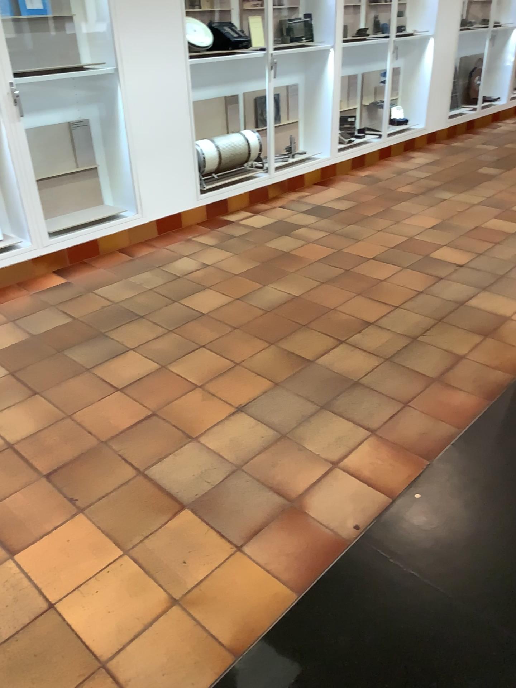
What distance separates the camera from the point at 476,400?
242 cm

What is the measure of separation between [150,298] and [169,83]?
170cm

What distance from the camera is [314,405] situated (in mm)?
2420

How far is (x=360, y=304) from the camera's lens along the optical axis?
10.6 ft

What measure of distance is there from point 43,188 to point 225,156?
1.52m

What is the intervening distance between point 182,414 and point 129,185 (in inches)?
88.6

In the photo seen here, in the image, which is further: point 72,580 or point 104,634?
point 72,580

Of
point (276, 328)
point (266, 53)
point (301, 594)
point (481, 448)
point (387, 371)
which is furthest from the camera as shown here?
point (266, 53)

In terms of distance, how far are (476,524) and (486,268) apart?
7.21 feet

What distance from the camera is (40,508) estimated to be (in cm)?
193

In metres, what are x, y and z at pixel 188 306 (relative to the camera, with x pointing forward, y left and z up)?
(3.26, 0.39, 0.17)

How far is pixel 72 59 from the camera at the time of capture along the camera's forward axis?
3.78m

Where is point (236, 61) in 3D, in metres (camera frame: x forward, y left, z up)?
(4.60, 0.16, 2.21)

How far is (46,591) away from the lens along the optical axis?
1.65 metres

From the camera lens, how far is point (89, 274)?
371 centimetres

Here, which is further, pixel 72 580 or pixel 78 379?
pixel 78 379

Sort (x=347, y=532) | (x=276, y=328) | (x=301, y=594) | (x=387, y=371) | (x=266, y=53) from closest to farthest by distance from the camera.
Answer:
(x=301, y=594) < (x=347, y=532) < (x=387, y=371) < (x=276, y=328) < (x=266, y=53)

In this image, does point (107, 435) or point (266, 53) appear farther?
point (266, 53)

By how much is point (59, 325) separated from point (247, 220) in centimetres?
198

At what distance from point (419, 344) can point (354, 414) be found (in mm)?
667

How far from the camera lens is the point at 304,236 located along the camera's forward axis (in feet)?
13.9

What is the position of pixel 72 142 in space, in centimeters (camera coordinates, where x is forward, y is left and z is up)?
(406, 131, 138)

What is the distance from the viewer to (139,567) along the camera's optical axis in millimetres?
1719
